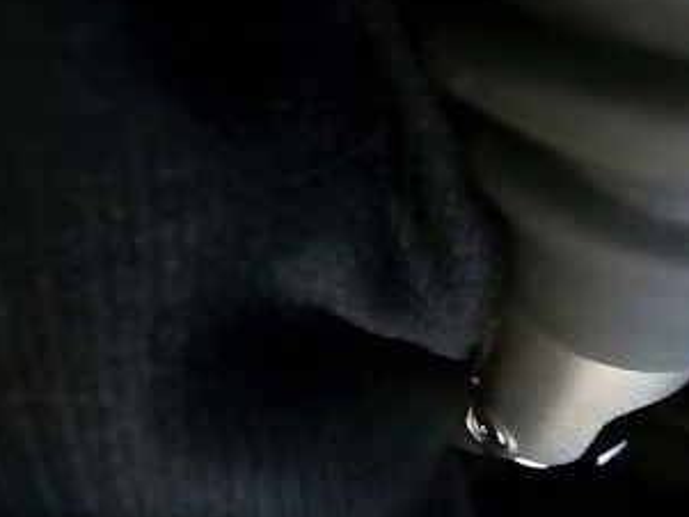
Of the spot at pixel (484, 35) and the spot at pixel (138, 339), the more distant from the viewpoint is the spot at pixel (484, 35).
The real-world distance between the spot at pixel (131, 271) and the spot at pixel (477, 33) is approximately five centimetres.
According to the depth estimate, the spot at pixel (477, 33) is eight centimetres from the camera.
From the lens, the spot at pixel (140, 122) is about six centimetres away.
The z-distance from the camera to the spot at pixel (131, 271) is six centimetres.
